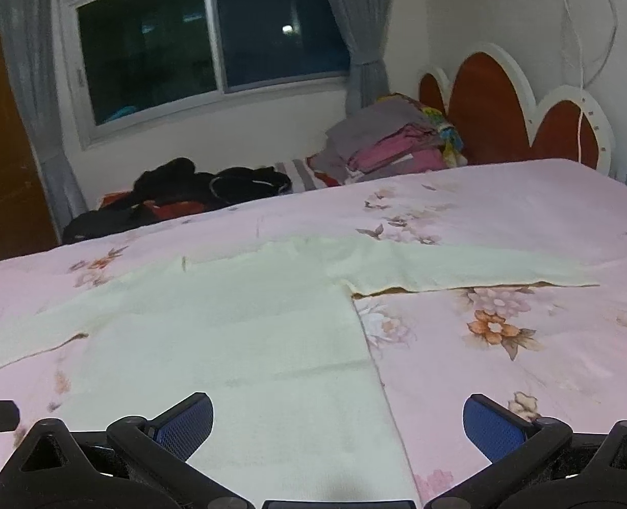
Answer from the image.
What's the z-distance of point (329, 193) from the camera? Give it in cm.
It's about 83.8 cm away.
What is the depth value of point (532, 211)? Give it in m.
Estimated at 0.618 m.
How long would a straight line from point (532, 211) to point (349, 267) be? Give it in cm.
About 37.0 cm, straight-line.
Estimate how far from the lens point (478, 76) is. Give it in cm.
144.5 cm.
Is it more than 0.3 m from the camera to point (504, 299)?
yes
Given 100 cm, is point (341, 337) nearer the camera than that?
yes
